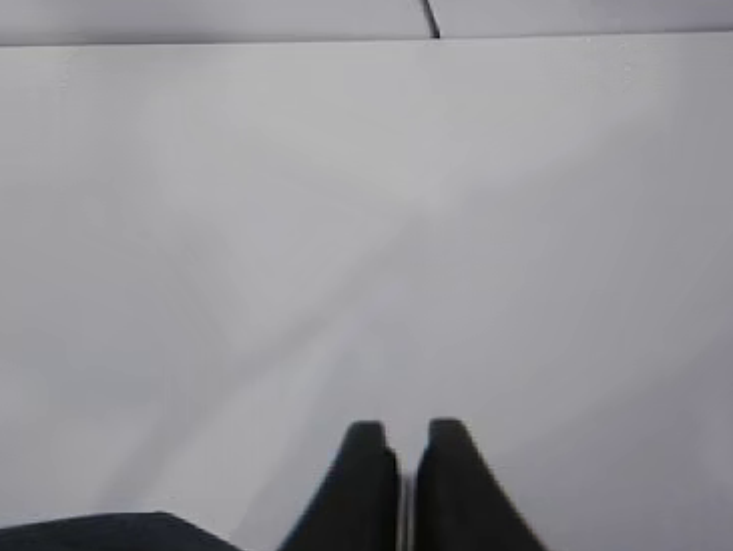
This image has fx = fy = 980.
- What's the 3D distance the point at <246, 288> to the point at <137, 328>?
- roughly 47 millimetres
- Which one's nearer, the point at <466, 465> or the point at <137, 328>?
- the point at <466, 465>
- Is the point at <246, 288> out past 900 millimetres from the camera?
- no
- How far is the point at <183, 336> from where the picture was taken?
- roughly 391 millimetres
